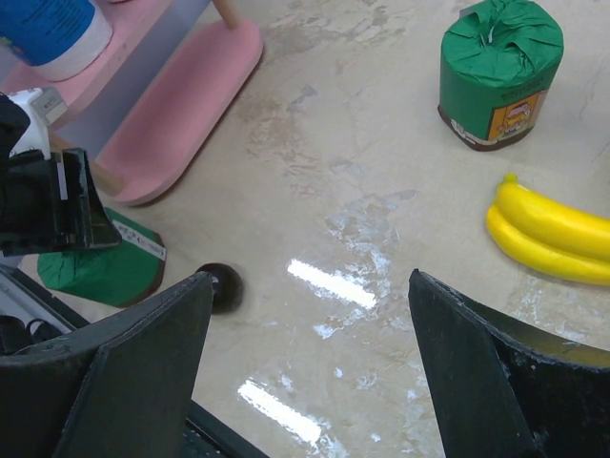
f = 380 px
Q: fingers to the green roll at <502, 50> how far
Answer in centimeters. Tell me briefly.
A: Roughly 34.6 cm.
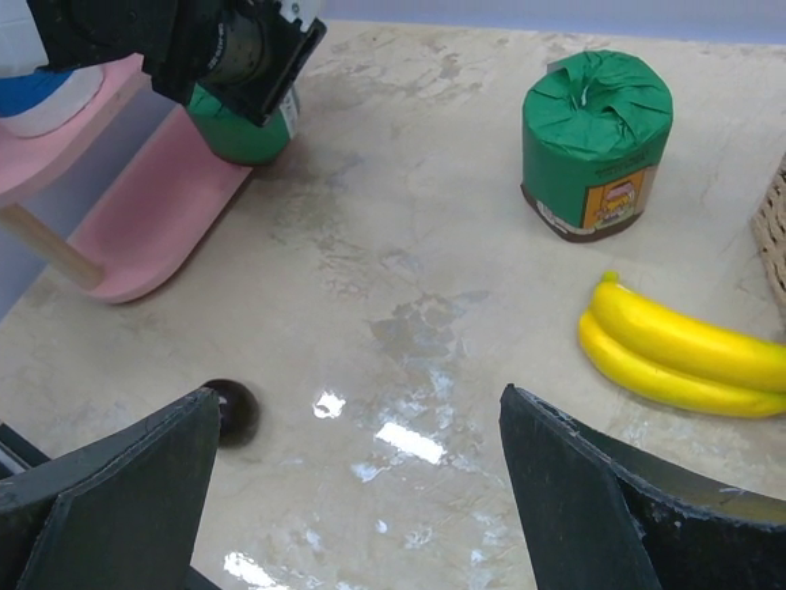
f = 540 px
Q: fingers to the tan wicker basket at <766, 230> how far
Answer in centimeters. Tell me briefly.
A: Roughly 43.9 cm.
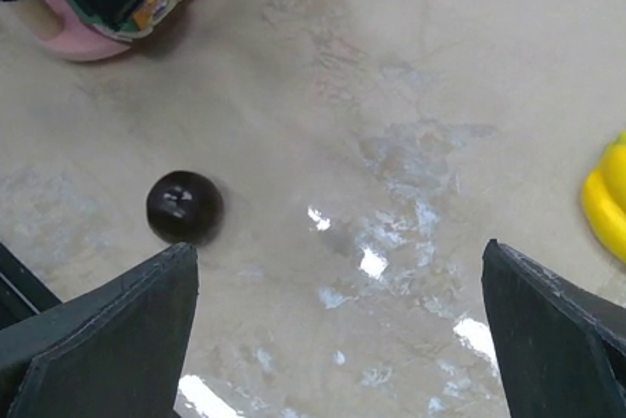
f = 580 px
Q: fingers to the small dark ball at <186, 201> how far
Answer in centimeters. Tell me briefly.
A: Roughly 33.0 cm.
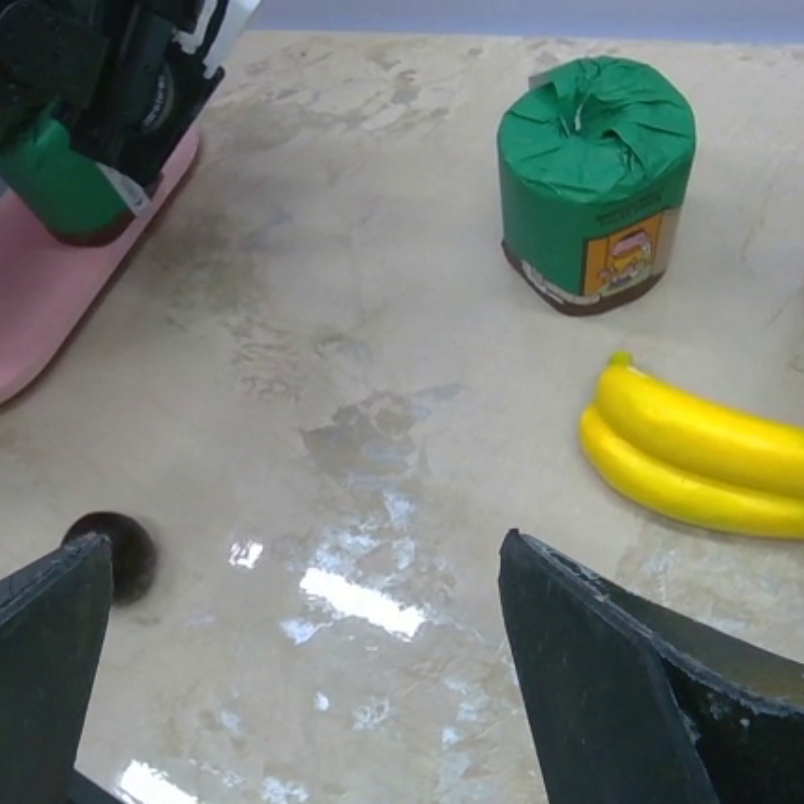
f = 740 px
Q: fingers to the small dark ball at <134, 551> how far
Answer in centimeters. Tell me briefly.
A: Roughly 35.9 cm.
